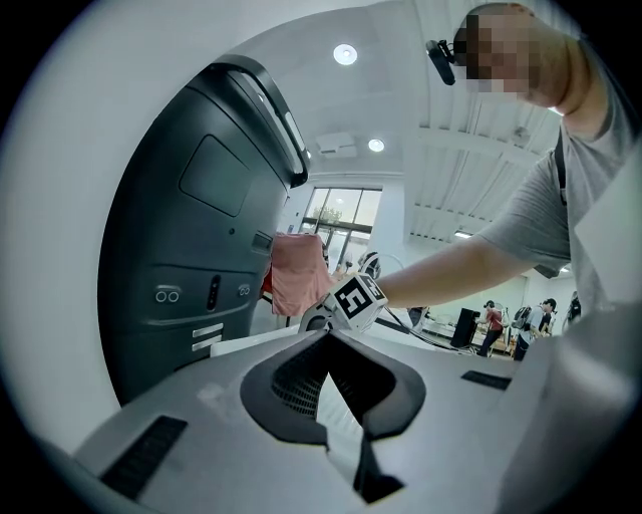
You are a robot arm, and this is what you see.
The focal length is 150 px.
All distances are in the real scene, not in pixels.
Report the point-to-point distance between the spot at 264,211 and the spot at 329,119. Answer: 492.3cm.
what depth is the spot at 355,167 at Answer: 525.2cm.
At what distance from the camera does the spot at 329,119 appear? Answer: 350.7cm.
Of the two, the spot at 284,168 and the spot at 236,124, which one is farther back? Answer: The spot at 284,168.
Could you estimate how much farther the spot at 408,249 is from the camera than the spot at 264,211? Answer: 403.0cm.
Distance of the spot at 251,235 from the lens? Answer: 39.7cm.
how far away is the spot at 251,235 from the spot at 408,249 Answer: 501.1cm.
What's the as-the-crow-flies distance from the spot at 284,168 to the spot at 355,167? Answer: 590.1cm.
